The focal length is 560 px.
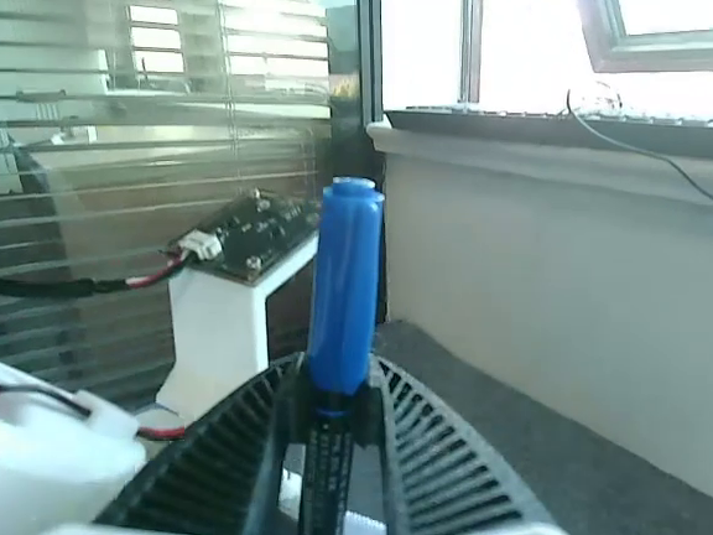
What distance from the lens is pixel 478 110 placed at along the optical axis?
20.04 inches

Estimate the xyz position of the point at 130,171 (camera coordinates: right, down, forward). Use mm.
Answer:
(-232, -99, 578)

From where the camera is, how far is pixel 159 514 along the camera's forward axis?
0.081 meters

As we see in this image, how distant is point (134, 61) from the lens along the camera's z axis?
552 mm

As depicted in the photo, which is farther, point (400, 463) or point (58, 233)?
point (58, 233)

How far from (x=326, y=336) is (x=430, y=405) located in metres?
0.025

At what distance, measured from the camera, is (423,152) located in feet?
1.980

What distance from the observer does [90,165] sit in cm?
55.7

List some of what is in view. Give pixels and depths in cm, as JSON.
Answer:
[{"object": "marker", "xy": [343, 281], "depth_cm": 10.7}]

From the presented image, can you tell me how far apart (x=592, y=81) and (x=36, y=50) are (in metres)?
0.772

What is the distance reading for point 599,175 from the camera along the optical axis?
43.7cm

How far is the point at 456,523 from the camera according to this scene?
3.16 inches

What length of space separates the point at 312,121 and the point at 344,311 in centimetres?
59.9

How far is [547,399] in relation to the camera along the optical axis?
0.582m

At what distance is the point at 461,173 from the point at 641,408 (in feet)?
0.941

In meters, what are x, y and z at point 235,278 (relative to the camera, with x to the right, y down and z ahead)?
(-0.029, 0.003, 0.137)

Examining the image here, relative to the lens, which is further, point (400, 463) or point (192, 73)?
point (192, 73)

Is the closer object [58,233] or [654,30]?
[58,233]
